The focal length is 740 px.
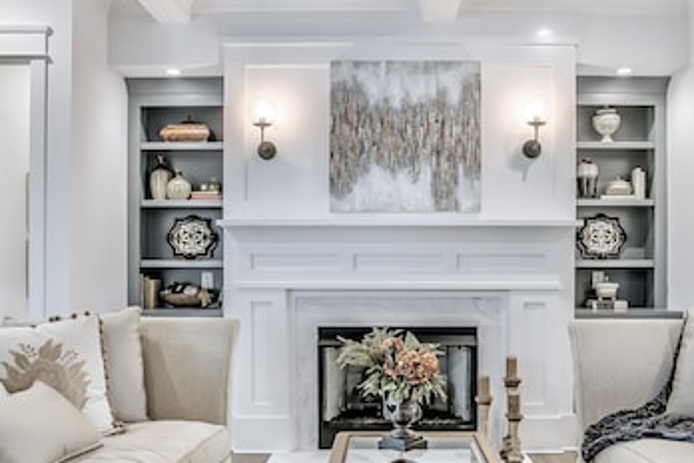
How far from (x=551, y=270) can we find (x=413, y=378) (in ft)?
6.35

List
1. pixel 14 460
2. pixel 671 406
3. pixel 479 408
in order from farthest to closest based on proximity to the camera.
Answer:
pixel 479 408 → pixel 671 406 → pixel 14 460

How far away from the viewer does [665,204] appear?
192 inches

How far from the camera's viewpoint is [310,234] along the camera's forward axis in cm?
459

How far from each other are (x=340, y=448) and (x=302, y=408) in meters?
1.91

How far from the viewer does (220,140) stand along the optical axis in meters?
5.32

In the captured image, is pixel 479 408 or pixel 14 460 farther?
pixel 479 408

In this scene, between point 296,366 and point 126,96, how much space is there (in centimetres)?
217

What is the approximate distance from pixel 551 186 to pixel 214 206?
7.38ft

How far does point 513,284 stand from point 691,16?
6.67 feet

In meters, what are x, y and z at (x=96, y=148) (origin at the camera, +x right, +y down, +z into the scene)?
(-1.49, -0.49, 4.73)

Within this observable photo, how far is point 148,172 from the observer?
17.6ft

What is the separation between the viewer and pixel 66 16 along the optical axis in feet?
14.5

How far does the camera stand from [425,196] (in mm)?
4551

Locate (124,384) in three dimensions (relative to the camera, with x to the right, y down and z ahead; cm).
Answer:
(-88, 62, 309)

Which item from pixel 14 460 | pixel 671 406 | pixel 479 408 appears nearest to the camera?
pixel 14 460

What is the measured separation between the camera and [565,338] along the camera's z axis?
4414 mm

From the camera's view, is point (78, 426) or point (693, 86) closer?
point (78, 426)

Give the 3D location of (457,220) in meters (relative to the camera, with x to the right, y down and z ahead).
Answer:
(0.67, -0.07, 4.42)

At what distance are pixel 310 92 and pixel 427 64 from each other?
75cm

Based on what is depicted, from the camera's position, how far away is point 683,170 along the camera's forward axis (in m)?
4.62

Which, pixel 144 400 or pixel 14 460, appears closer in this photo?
pixel 14 460

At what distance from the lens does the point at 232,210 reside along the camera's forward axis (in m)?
4.68
